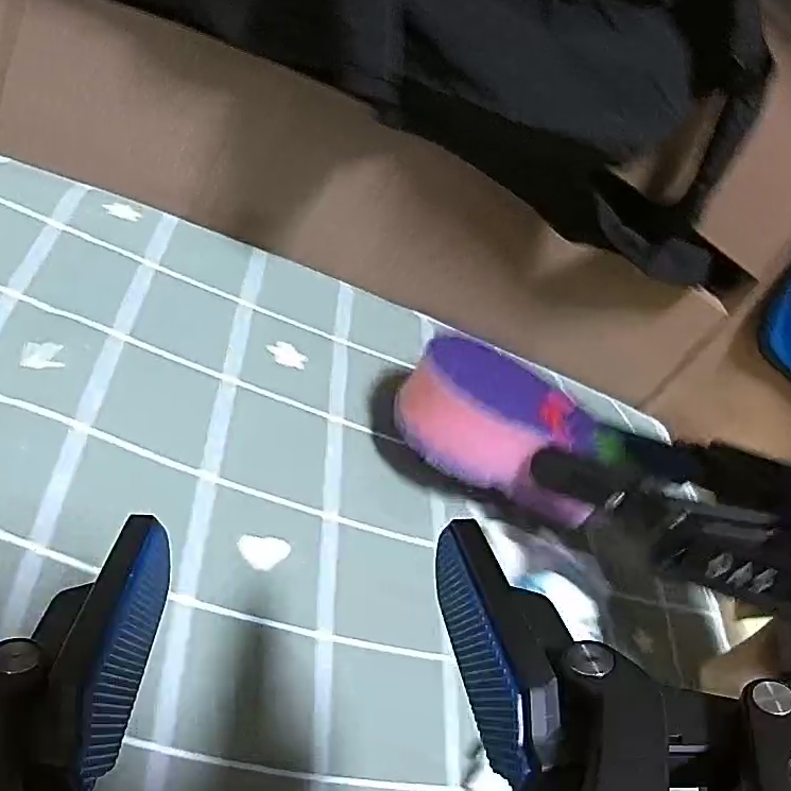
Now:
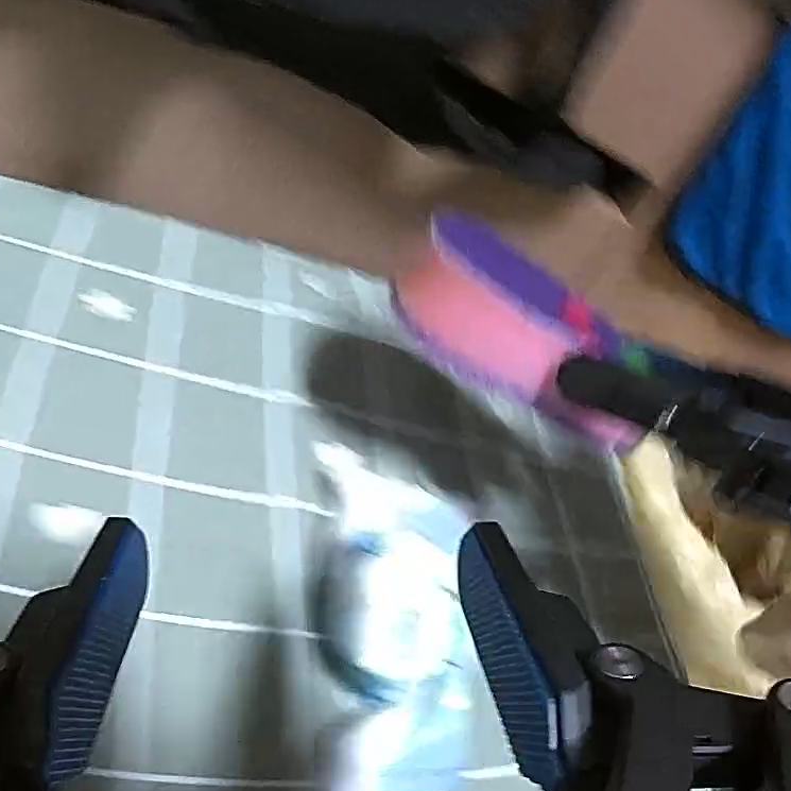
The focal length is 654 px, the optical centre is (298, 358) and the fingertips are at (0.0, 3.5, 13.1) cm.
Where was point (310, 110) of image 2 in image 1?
[477, 198]
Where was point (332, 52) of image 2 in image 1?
[508, 148]
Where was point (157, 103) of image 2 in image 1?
[340, 172]
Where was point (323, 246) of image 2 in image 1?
[463, 319]
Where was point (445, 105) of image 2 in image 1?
[599, 206]
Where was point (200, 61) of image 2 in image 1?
[390, 141]
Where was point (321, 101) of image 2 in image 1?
[490, 191]
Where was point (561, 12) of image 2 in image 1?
[698, 127]
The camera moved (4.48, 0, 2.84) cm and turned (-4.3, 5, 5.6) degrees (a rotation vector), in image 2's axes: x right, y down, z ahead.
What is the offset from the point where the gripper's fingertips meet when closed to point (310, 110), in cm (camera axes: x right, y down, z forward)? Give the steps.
In image 1: (477, 198)
Lens distortion: too large to triangulate
Depth by eye ≈ 28.1 cm
Right of the camera ≈ 0.5 cm
Down from the camera ≈ -11.2 cm
From the fingertips = (right, down, depth) - fingertips = (0.5, -11.2, 28.1) - (0.0, 3.5, 13.1) = (0.5, -14.7, 15.0) cm
Would the fingertips close on that exact spot? no
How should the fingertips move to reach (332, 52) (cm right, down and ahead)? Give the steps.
In image 1: (508, 148)
Lens distortion: too large to triangulate
Depth by eye ≈ 23.4 cm
Right of the camera ≈ 1.3 cm
Down from the camera ≈ -11.9 cm
From the fingertips = (right, down, depth) - fingertips = (1.3, -11.9, 23.4) - (0.0, 3.5, 13.1) = (1.3, -15.4, 10.3) cm
Would the fingertips close on that exact spot? no
